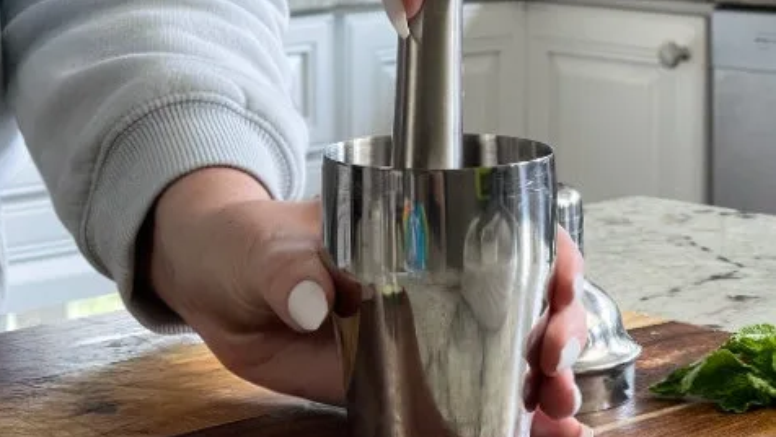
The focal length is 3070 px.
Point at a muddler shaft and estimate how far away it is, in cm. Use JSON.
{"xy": [439, 4], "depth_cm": 113.6}
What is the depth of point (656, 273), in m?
1.57
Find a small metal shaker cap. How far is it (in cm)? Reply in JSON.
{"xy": [602, 326], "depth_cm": 126.4}
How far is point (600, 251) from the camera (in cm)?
163.4
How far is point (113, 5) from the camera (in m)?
1.44
